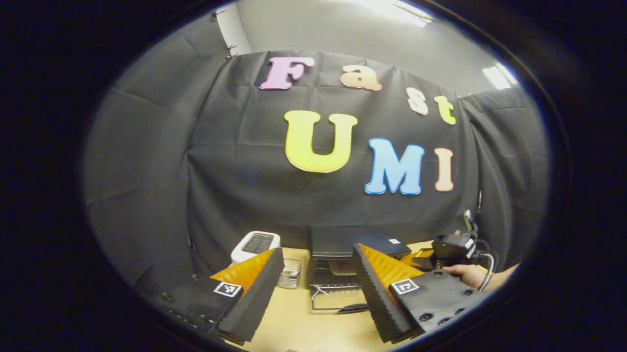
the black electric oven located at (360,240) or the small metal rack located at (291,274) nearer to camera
the small metal rack
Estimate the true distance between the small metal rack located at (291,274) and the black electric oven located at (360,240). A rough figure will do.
about 27cm
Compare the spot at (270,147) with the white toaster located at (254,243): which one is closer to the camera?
the white toaster located at (254,243)
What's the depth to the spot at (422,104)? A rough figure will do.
about 72cm
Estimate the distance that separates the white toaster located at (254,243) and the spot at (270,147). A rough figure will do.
about 47cm
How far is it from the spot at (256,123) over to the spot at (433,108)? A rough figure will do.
about 112cm
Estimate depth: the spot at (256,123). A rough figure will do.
about 68cm
